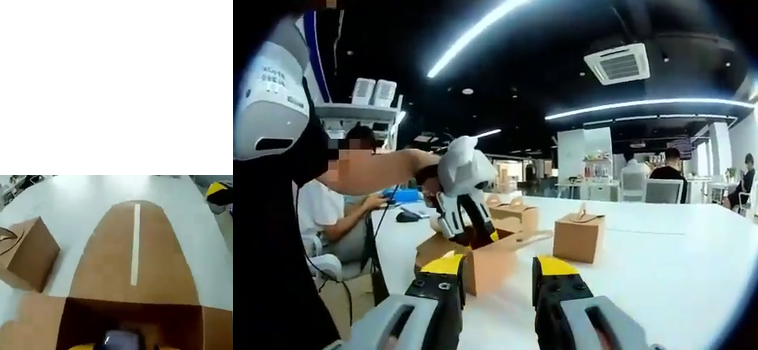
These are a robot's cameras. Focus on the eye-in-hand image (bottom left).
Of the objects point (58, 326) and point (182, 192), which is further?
point (182, 192)

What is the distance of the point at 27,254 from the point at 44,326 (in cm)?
12.4

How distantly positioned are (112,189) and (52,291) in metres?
0.35

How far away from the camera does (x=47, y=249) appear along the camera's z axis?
20.3 cm

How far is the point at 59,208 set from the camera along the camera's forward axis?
352mm

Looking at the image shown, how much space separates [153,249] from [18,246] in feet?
0.54

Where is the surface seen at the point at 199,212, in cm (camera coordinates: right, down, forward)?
(20.2, -13.4, 26.9)

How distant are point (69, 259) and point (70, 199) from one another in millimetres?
264

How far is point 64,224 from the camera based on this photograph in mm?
290

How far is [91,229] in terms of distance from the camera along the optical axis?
0.853 feet

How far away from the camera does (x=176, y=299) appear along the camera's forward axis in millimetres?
77

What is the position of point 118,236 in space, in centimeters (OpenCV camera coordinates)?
(0.1, -2.0, 10.2)

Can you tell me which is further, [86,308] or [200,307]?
[86,308]

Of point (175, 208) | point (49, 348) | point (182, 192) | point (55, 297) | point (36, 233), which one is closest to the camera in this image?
point (49, 348)

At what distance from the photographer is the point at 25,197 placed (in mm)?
598

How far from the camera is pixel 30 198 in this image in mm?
539

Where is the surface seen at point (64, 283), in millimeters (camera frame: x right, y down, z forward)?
(-82, 30, 193)

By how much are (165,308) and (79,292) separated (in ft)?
0.20

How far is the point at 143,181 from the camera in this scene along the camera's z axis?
15.82 inches

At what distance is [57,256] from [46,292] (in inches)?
2.75

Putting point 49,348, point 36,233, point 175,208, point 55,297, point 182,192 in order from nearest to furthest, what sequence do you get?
point 49,348, point 55,297, point 36,233, point 175,208, point 182,192

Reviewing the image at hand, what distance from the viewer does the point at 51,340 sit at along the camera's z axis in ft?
0.23
